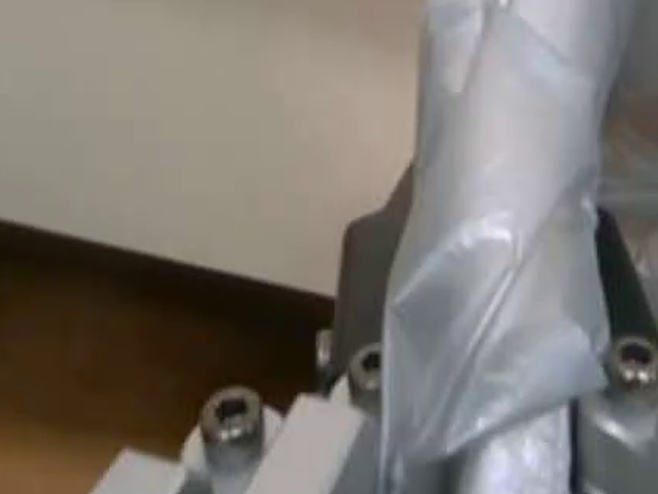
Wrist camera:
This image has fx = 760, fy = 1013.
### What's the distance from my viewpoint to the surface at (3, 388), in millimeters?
534 millimeters

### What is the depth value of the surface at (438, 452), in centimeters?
10.2 centimeters

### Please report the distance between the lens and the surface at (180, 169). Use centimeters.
33.7 centimeters

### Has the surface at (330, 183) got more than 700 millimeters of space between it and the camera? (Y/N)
N

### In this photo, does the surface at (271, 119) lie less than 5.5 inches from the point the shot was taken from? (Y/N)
N

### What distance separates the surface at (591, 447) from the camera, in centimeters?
10.1 centimeters

